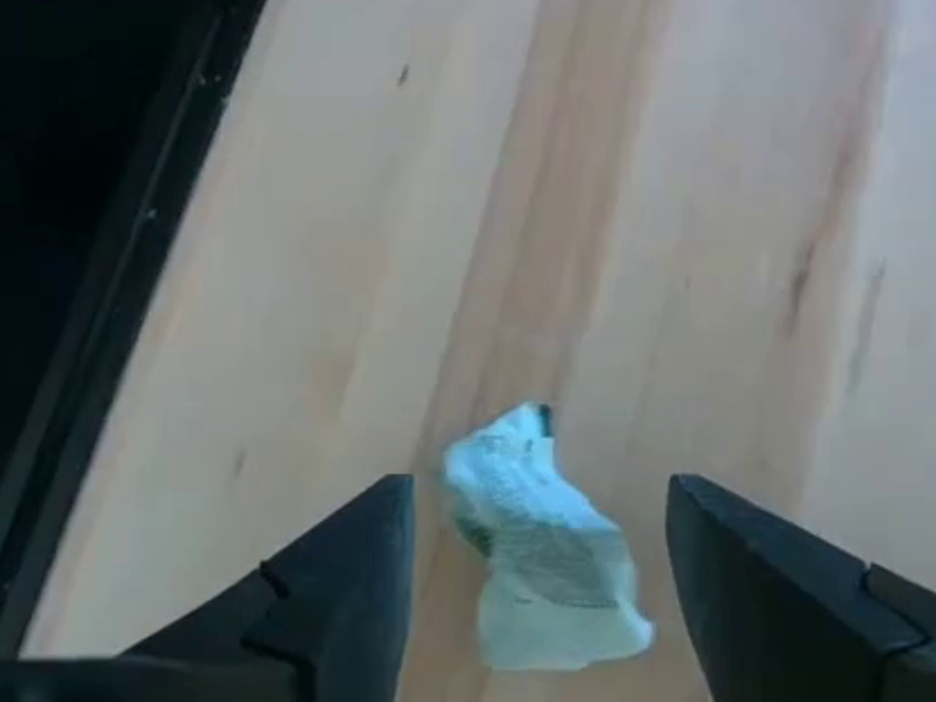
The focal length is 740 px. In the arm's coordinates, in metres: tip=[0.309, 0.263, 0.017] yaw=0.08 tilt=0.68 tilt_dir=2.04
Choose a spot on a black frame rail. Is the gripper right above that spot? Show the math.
Black frame rail: pixel (111, 305)
Going straight down, the gripper lands at: (572, 519)
Offset right in the image ≈ -0.107 m
Offset up in the image ≈ 0.052 m
Image right, in the arm's axes = (cos(yaw), sin(yaw)) = (cos(0.08), sin(0.08)) = (0.997, 0.080)
Image up, in the arm's axes = (-sin(yaw), cos(yaw)) = (-0.080, 0.997)
Move = offset right × image right + offset up × image up = -0.107 × (0.997, 0.080) + 0.052 × (-0.080, 0.997) = (-0.111, 0.043) m
Goal = tip + move = (0.309, 0.263) + (-0.111, 0.043) = (0.198, 0.306) m
Length of the move = √((-0.111)² + 0.043²) = 0.119 m
Lined up (within 0.02 m)? 0.119 ≥ 0.02, so no
